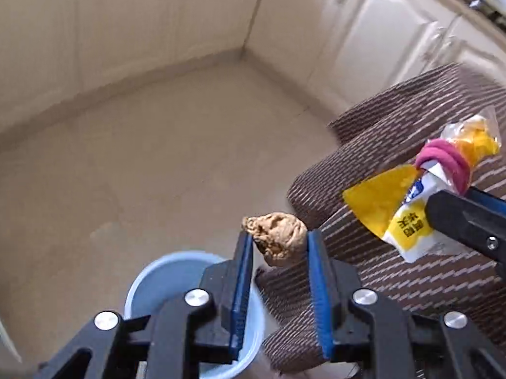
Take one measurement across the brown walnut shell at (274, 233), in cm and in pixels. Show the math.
Real size ≈ 2.4 cm
Edge pixels: (271, 213), (281, 267)
Size in pixels = √((281 − 271)² + (267 − 213)²) = 55 px
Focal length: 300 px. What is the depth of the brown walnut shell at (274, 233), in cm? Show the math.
Depth = focal length × real size ÷ size in pixels = 300 × 2.4 ÷ 55 = 13.1 cm
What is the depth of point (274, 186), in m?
1.03
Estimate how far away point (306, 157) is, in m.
1.18
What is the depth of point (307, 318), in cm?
37.0
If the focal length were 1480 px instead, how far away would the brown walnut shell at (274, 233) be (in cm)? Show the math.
Depth = focal length × real size ÷ size in pixels = 1480 × 2.4 ÷ 55 = 64.6 cm
